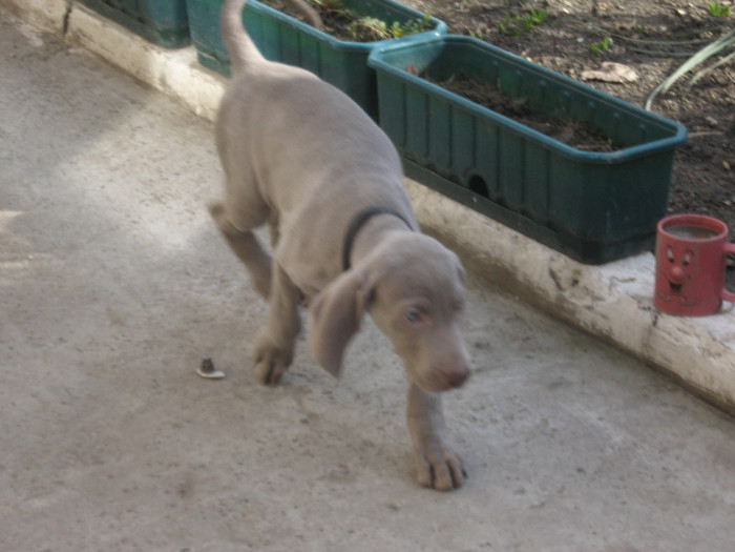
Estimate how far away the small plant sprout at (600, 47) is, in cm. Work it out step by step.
Endpoints: (590, 52), (612, 40)
Physical span ~ 11.0 cm
Span in pixels = sqrt((612 - 590)**2 + (52 - 40)**2) = 25 px
Focal length ~ 1070 px
Depth = focal length * physical span / span in pixels = 1070 * 11.0 / 25 = 470.8 cm
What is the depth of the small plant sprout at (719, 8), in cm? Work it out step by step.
Endpoints: (707, 9), (731, 9)
Physical span ~ 10.9 cm
Span in pixels = 731 - 707 = 24 px
Depth = focal length * physical span / span in pixels = 1070 * 10.9 / 24 = 486.0 cm
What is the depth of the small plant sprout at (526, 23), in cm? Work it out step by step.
Endpoints: (498, 28), (548, 16)
Physical span ~ 23.8 cm
Span in pixels = sqrt((548 - 498)**2 + (28 - 16)**2) = 51 px
Depth = focal length * physical span / span in pixels = 1070 * 23.8 / 51 = 499.3 cm
